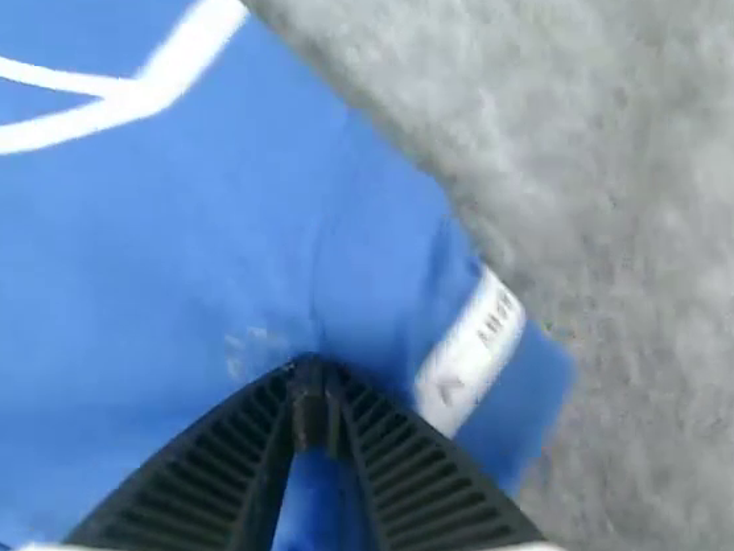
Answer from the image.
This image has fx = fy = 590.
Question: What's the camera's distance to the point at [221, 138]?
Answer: ~4.7 inches

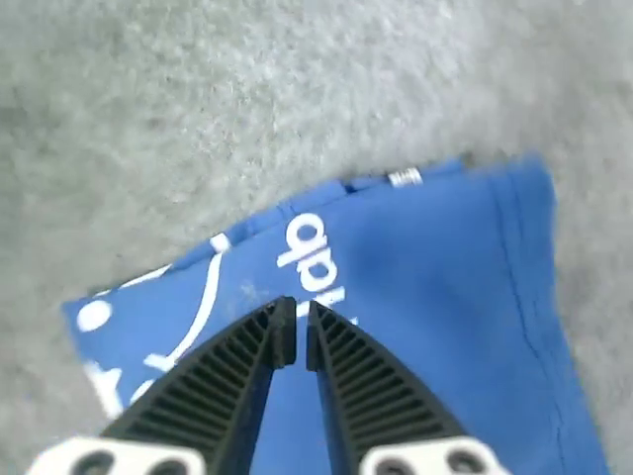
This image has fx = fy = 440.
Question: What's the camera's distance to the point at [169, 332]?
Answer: ~6.7 inches

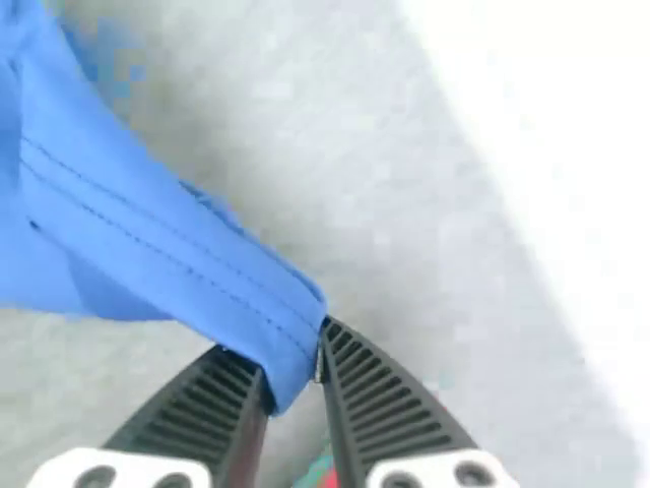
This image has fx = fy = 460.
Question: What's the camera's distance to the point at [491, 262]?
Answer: ~18.4 inches

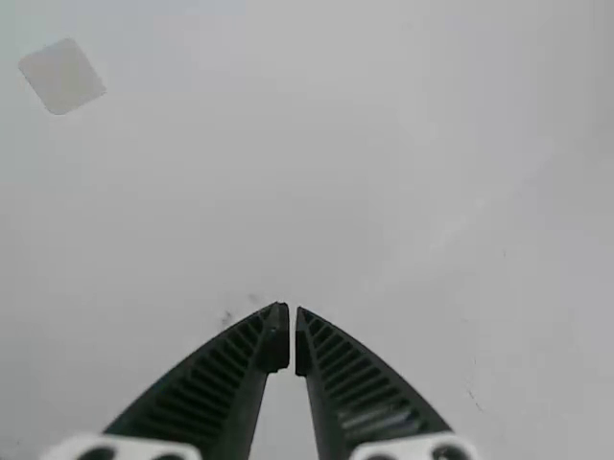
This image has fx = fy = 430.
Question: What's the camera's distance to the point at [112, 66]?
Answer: ~13.9 inches

